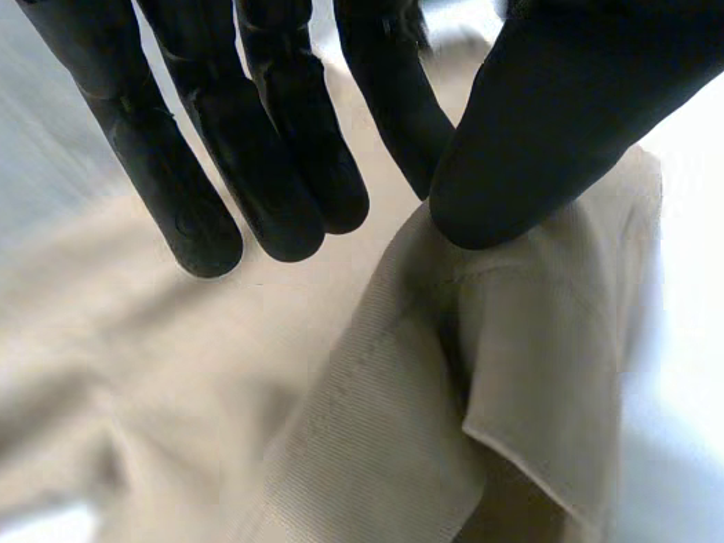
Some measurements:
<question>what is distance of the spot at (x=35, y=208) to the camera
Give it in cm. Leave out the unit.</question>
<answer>66.7</answer>
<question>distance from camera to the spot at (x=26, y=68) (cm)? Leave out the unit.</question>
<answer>63.9</answer>
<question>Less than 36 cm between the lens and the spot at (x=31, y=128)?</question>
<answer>No.</answer>
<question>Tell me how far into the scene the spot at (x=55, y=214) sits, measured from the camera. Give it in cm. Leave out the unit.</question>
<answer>68.2</answer>
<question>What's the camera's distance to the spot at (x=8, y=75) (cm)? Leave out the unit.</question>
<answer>63.0</answer>
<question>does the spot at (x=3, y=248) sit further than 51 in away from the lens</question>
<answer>No.</answer>
